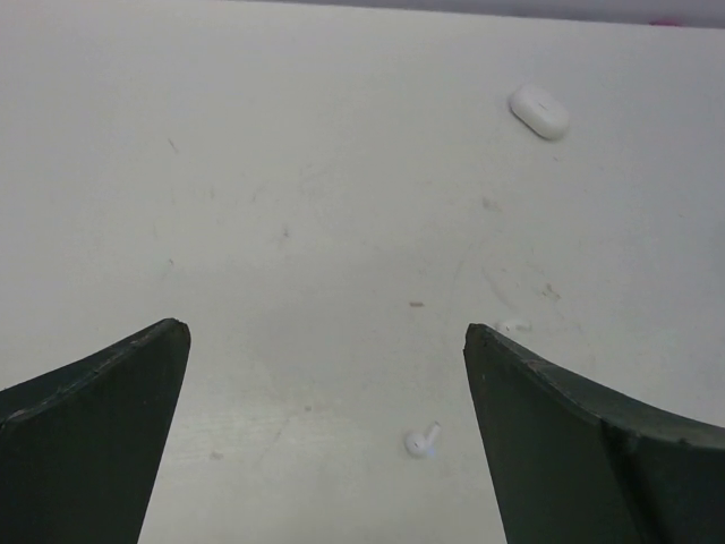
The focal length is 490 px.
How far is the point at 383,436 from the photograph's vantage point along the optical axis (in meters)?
0.363

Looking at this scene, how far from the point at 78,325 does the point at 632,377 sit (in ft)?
1.474

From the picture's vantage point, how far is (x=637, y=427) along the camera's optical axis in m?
0.074

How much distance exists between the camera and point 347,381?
375 millimetres

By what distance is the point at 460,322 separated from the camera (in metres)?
0.414

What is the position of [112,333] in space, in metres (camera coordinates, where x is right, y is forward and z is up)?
(-0.187, 0.356, -0.046)

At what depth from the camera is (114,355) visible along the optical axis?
0.108 m

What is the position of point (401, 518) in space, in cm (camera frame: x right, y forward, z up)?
(2.7, 34.3, -17.4)

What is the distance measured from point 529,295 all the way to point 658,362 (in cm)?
12.5

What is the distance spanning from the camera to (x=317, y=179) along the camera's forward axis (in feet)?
1.459

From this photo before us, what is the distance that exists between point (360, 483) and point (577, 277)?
0.877 feet

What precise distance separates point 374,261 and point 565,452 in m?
0.341

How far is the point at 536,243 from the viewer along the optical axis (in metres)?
0.462

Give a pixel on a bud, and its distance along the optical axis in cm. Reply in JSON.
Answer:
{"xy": [421, 440], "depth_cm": 36.3}

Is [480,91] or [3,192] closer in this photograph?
[3,192]

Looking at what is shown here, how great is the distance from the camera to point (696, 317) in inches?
18.14

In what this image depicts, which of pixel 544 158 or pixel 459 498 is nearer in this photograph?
pixel 459 498
